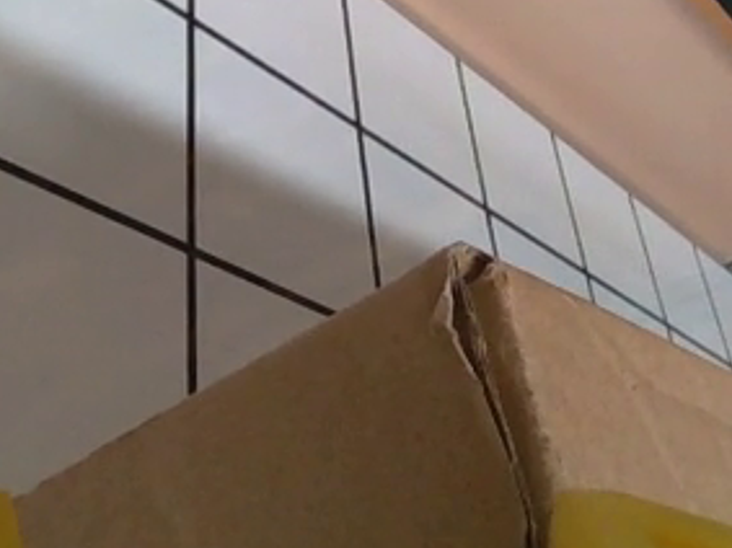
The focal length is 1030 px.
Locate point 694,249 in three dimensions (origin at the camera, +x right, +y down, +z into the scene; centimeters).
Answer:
(23.6, -2.0, 76.8)

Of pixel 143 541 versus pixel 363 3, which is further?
pixel 363 3

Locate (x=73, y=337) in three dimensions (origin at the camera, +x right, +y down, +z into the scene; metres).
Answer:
(-0.079, 0.017, 0.275)

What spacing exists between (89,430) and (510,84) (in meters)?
0.417

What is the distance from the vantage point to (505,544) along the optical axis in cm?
10.3

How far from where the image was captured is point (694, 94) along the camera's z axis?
68.4cm

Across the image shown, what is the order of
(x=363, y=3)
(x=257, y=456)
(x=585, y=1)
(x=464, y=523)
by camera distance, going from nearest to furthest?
(x=464, y=523) → (x=257, y=456) → (x=363, y=3) → (x=585, y=1)

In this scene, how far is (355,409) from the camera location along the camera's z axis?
0.398ft

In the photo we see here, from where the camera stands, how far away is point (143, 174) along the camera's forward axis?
32.1 cm

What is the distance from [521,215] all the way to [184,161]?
9.86 inches

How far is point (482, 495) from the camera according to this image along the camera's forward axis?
107 millimetres

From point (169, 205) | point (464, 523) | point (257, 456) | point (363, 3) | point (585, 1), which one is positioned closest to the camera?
point (464, 523)

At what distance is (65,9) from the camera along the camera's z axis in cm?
31.9

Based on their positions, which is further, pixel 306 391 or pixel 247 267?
pixel 247 267

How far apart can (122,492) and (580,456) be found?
0.207ft

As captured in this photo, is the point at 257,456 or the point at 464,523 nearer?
the point at 464,523

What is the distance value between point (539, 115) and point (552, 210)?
9.3 centimetres

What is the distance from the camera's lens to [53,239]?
0.921 ft

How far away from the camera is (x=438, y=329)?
0.118 meters

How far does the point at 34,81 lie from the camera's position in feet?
0.974

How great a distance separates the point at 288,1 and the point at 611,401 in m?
0.339

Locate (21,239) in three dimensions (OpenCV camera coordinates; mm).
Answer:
(-94, -9, 272)

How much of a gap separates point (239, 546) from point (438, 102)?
416 mm
